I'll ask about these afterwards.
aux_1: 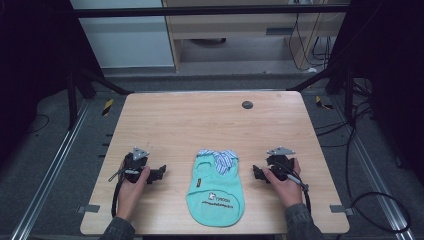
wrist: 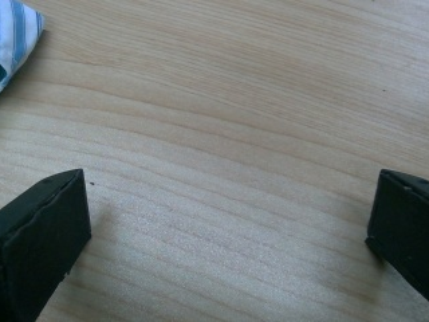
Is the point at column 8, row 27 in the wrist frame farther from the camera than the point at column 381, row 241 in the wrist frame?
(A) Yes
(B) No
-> A
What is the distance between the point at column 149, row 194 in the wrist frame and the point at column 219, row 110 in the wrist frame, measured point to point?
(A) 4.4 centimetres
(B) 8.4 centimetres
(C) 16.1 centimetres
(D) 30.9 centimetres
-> A
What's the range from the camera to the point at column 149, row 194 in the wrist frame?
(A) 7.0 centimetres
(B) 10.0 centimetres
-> B
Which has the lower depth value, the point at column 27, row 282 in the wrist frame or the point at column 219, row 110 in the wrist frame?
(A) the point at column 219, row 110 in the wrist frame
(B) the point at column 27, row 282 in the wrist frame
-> B
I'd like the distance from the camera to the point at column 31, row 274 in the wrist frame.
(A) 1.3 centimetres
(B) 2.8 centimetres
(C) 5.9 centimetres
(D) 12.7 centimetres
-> C
